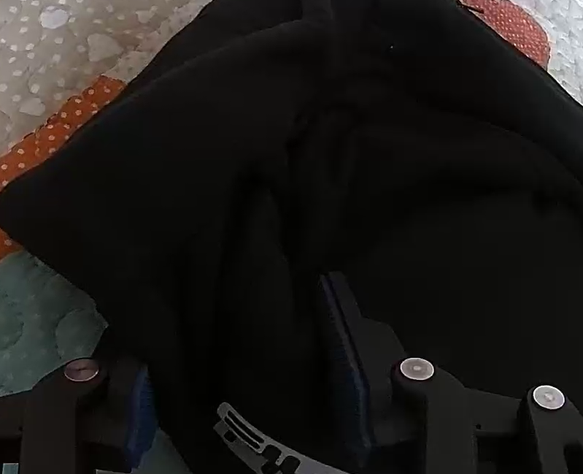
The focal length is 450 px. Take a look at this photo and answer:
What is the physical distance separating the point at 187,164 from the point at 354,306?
0.06m

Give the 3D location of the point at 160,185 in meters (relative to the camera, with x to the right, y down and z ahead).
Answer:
(-0.033, -0.013, 0.112)

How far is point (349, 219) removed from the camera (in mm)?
152

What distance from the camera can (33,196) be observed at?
10.0 cm

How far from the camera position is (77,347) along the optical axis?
0.372 feet

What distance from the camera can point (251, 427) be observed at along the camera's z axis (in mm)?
107

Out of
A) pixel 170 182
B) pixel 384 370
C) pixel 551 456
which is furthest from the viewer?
pixel 170 182

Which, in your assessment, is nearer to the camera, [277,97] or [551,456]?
[551,456]

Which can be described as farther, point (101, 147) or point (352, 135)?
point (352, 135)

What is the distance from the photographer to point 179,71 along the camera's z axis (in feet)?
0.40

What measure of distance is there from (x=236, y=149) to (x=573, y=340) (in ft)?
0.53

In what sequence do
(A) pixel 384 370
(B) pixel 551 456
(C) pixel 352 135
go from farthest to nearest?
1. (C) pixel 352 135
2. (A) pixel 384 370
3. (B) pixel 551 456

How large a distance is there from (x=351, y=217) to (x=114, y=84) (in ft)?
0.32

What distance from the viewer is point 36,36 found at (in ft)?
0.47

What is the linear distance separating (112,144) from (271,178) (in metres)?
0.05

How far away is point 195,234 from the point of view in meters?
0.12

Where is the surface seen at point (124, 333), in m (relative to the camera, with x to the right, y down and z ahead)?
(-0.038, 0.023, 0.100)

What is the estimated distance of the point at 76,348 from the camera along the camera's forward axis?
113 mm

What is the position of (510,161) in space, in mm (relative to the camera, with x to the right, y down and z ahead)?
(96, -30, 180)

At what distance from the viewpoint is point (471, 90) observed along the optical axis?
182 mm

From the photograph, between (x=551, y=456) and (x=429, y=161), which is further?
(x=429, y=161)

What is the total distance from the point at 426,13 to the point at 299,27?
0.07m

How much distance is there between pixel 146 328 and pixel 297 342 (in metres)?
0.04
